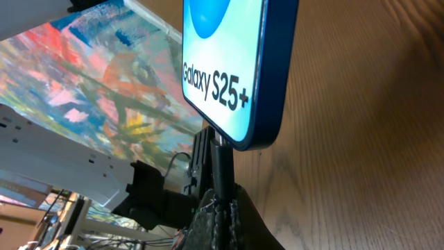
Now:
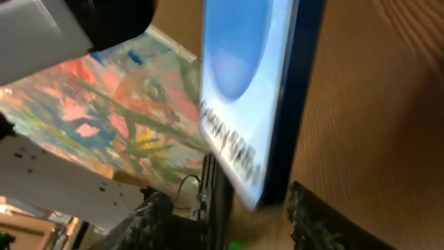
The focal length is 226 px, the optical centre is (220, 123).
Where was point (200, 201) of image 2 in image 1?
[191, 176]
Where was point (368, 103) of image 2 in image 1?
[354, 74]
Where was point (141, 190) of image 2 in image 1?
[132, 164]
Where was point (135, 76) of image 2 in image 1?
[124, 57]
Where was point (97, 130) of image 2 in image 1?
[86, 115]
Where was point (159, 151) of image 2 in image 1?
[150, 135]
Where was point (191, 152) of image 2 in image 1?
[182, 136]
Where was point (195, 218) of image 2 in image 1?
[186, 193]
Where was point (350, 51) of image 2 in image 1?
[338, 25]
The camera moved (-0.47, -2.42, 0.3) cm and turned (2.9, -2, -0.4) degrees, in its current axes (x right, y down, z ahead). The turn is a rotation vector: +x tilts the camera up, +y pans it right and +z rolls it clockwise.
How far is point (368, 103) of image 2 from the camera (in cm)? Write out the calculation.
In image 1: (354, 74)
Lens distortion: small
Corrected for the turn = (354, 74) rotated by (-2.9, 2, 0.4) degrees = (364, 86)
Shift in y = 86 - 103 = -17 px
Pixels from centre = 86 - 123 = -37 px
Depth = (focal length · move down - pixels from centre · move ahead) / shift = (226 · (-2.42) - (-37) · 0.3) / (-17) = (-546.92 - (-11.1)) / (-17) = -535.82 / (-17) = 31.5 cm
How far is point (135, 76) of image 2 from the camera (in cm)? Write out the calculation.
In image 1: (124, 57)
Lens distortion: small
Corrected for the turn = (124, 57) rotated by (-2.9, 2, 0.4) degrees = (135, 69)
Shift in y = 69 - 76 = -7 px, too small to triangulate
Depth ≈ 87.9 cm
